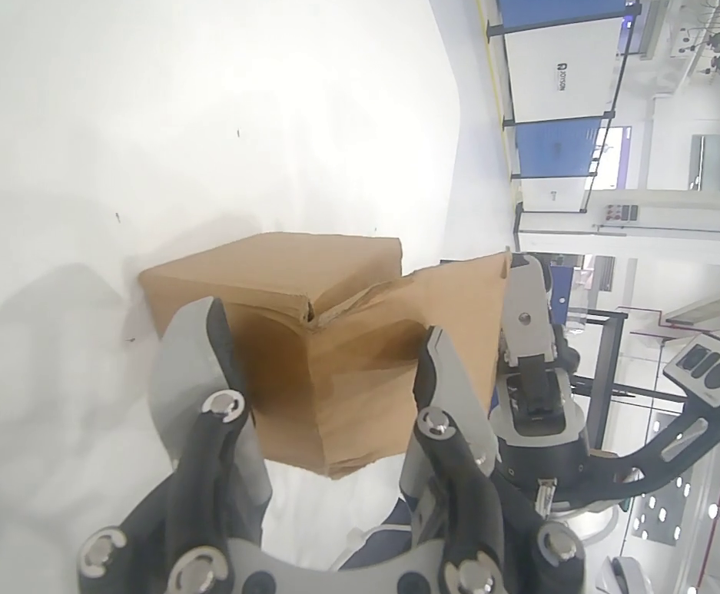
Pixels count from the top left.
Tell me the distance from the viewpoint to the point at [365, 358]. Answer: Approx. 11.4 centimeters.
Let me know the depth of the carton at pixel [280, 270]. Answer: Approx. 12.7 centimeters.
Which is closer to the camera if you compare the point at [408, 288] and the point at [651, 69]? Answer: The point at [408, 288].
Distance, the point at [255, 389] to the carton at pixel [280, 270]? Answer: Approx. 4.1 centimeters.
